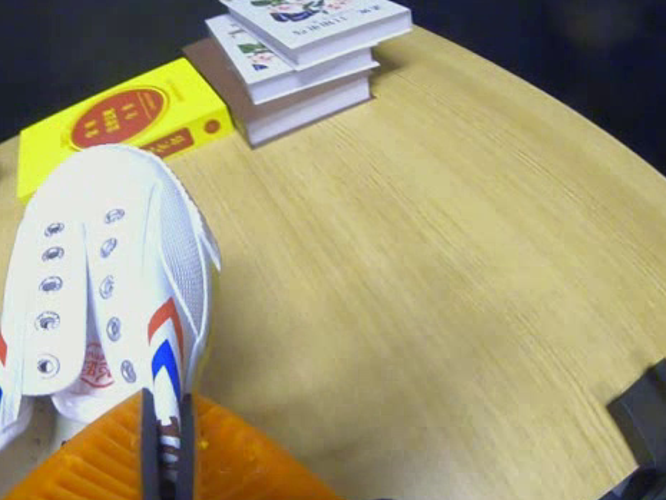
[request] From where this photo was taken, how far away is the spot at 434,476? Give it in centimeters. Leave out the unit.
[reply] 24.6
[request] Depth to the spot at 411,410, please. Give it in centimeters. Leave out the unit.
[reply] 27.8
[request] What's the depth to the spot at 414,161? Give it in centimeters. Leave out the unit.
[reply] 43.9
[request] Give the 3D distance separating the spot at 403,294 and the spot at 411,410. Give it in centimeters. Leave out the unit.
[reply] 9.8
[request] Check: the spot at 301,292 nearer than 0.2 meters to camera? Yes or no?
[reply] no
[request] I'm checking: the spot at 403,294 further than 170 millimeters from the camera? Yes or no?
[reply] yes
